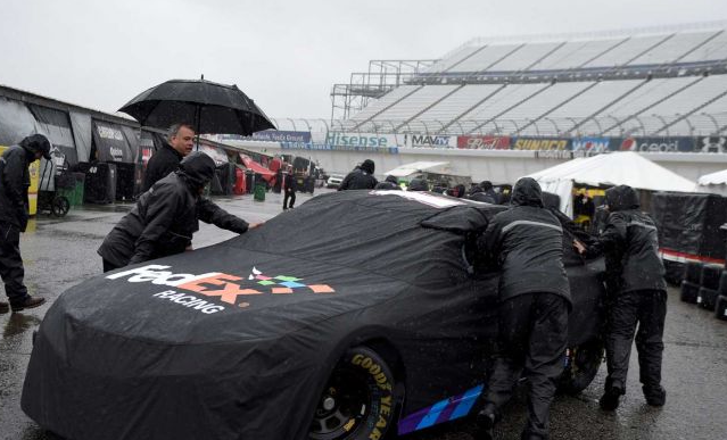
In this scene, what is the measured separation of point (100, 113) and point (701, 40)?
47.5m

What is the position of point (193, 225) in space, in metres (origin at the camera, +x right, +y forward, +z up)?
(-1.24, 4.59, -0.04)

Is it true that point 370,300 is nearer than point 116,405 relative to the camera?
No

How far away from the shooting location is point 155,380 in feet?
8.70

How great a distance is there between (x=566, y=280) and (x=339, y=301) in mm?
1540

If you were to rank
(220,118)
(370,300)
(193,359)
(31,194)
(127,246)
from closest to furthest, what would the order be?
(193,359) < (370,300) < (127,246) < (220,118) < (31,194)

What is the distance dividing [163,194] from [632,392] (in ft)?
12.9

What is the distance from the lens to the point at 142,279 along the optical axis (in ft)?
11.3

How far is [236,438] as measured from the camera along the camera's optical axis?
2642 millimetres

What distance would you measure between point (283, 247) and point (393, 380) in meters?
1.25

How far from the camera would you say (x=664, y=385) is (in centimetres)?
544

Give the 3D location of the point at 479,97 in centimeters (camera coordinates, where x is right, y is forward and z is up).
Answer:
(932, 5246, 992)

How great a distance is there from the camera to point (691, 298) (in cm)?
1073

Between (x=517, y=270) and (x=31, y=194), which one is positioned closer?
(x=517, y=270)

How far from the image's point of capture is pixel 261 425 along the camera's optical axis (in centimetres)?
267

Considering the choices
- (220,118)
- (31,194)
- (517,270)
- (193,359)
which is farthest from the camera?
(31,194)

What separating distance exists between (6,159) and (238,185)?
2703 cm

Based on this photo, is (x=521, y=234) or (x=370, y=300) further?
(x=521, y=234)

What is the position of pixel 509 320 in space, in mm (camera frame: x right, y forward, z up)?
(848, 3783, -586)

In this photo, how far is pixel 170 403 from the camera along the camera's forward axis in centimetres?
263

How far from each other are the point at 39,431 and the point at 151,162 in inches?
116

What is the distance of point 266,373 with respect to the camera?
2.69m

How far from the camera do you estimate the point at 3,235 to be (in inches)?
219
